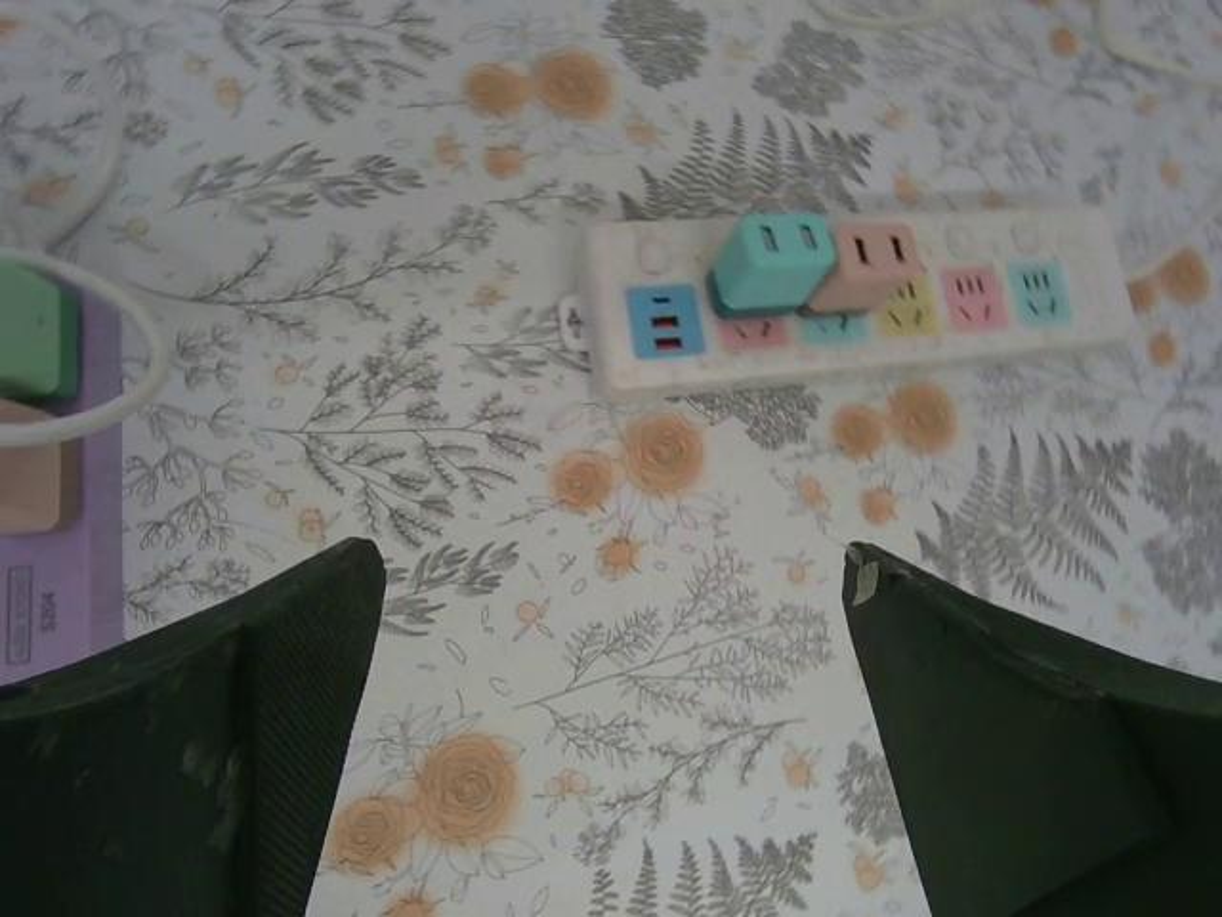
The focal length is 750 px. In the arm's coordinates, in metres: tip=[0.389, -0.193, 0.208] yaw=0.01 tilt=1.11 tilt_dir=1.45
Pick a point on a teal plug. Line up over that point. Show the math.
Teal plug: pixel (774, 258)
Going straight down, the gripper lands at: (507, 594)
Offset right in the image ≈ 0.095 m
Offset up in the image ≈ 0.132 m
Image right, in the arm's axes = (cos(yaw), sin(yaw)) = (cos(0.01), sin(0.01)) = (1.000, 0.010)
Image up, in the arm's axes = (-sin(yaw), cos(yaw)) = (-0.010, 1.000)
Move = offset right * image right + offset up * image up = 0.095 * (1.000, 0.010) + 0.132 * (-0.010, 1.000) = (0.094, 0.133) m
Target = tip + move = (0.389, -0.193) + (0.094, 0.133) = (0.483, -0.060) m
Length of the move = sqrt(0.094^2 + 0.133^2) = 0.163 m
Lined up to begin with (within 0.02 m)? 0.163 >= 0.02, so no
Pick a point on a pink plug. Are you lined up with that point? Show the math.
Pink plug: pixel (877, 258)
Going straight down, the gripper lands at: (507, 594)
Offset right in the image ≈ 0.144 m
Offset up in the image ≈ 0.139 m
Image right, in the arm's axes = (cos(yaw), sin(yaw)) = (cos(0.01), sin(0.01)) = (1.000, 0.010)
Image up, in the arm's axes = (-sin(yaw), cos(yaw)) = (-0.010, 1.000)
Move = offset right * image right + offset up * image up = 0.144 * (1.000, 0.010) + 0.139 * (-0.010, 1.000) = (0.143, 0.140) m
Target = tip + move = (0.389, -0.193) + (0.143, 0.140) = (0.532, -0.053) m
Length of the move = sqrt(0.143^2 + 0.140^2) = 0.200 m
Lined up (within 0.02 m)? 0.200 >= 0.02, so no
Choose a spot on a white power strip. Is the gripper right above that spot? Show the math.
White power strip: pixel (663, 321)
Going straight down, the gripper lands at: (507, 594)
Offset right in the image ≈ 0.063 m
Offset up in the image ≈ 0.121 m
Image right, in the arm's axes = (cos(yaw), sin(yaw)) = (cos(0.01), sin(0.01)) = (1.000, 0.010)
Image up, in the arm's axes = (-sin(yaw), cos(yaw)) = (-0.010, 1.000)
Move = offset right * image right + offset up * image up = 0.063 * (1.000, 0.010) + 0.121 * (-0.010, 1.000) = (0.062, 0.122) m
Target = tip + move = (0.389, -0.193) + (0.062, 0.122) = (0.451, -0.071) m
Length of the move = sqrt(0.062^2 + 0.122^2) = 0.137 m
Lined up (within 0.02 m)? 0.137 >= 0.02, so no
